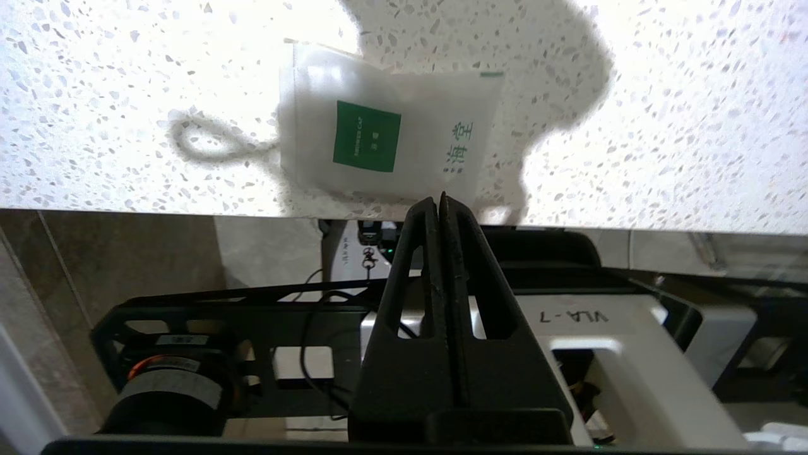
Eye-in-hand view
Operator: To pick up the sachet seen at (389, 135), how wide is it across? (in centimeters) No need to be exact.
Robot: It measures about 6cm.
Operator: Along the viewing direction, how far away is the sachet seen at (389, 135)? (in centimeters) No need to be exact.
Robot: The camera is 18cm from the sachet seen at (389, 135).
